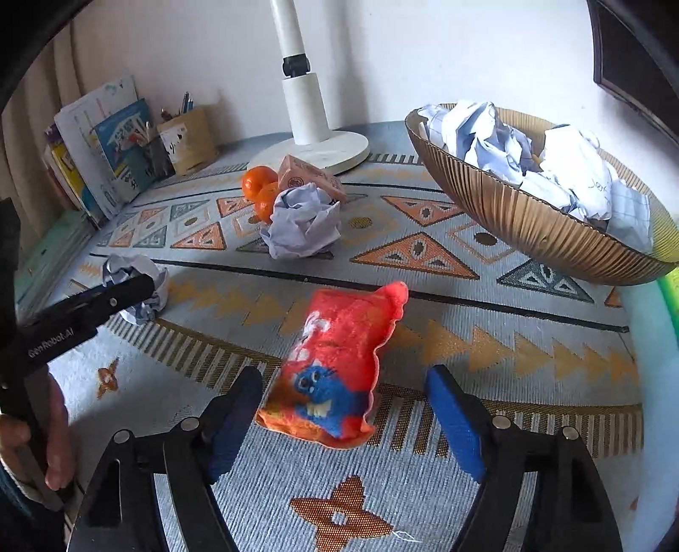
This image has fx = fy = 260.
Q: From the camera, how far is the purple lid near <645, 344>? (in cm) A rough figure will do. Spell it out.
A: not in frame
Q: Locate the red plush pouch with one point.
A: <340, 366>
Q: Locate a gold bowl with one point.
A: <530, 225>
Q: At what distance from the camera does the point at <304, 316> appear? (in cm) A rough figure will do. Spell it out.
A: fifteen centimetres
